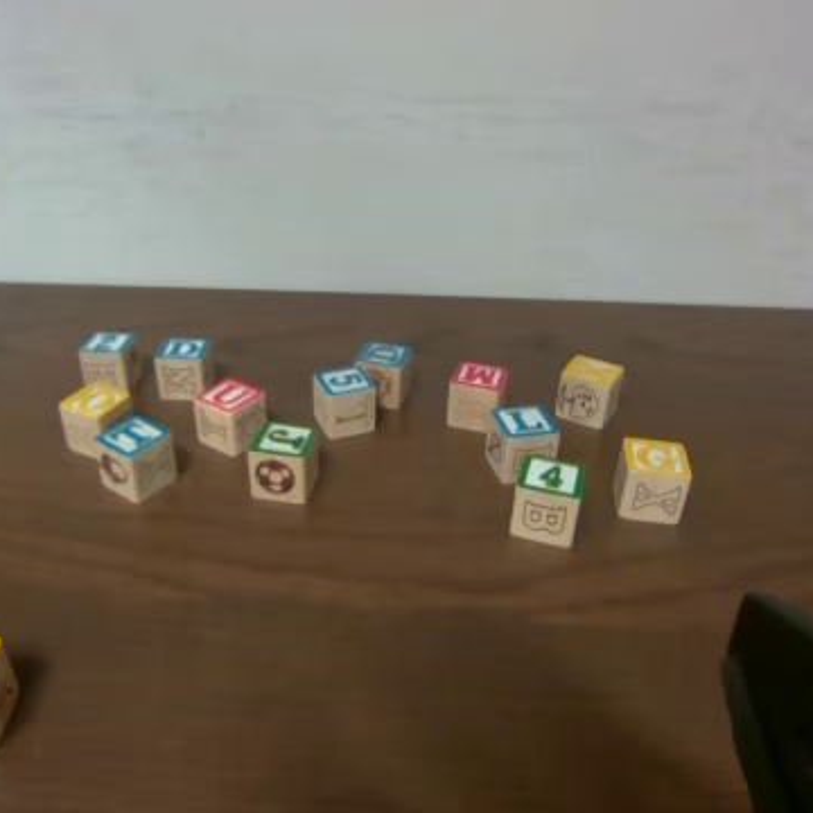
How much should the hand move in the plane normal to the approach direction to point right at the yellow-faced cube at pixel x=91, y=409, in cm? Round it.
The sideways and vertical offset from the gripper's axis to the yellow-faced cube at pixel x=91, y=409 is 14 cm to the left and 10 cm down.

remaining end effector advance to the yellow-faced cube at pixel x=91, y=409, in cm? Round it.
In the gripper's forward direction, the gap from the tips to the yellow-faced cube at pixel x=91, y=409 measures 30 cm.

